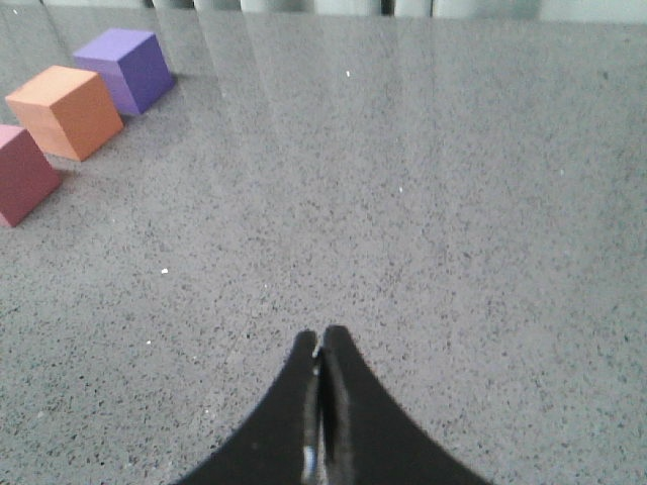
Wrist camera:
What's the depth of the spot at (75, 107) in this frame? Approximately 451 mm.
I want to know how far the spot at (580, 87) is from the camera. Approximately 454 mm.
Is the camera more than 510 mm away from the spot at (523, 406)? No.
Which is nearest the camera out of the spot at (177, 136) and the spot at (426, 310)? The spot at (426, 310).
The spot at (421, 239) is less than 600 mm from camera, true? Yes.
What is the distance between the camera and the spot at (240, 202)? Approximately 402 mm.
Determine the distance from the spot at (426, 310) to the spot at (580, 87). Approximately 287 mm.
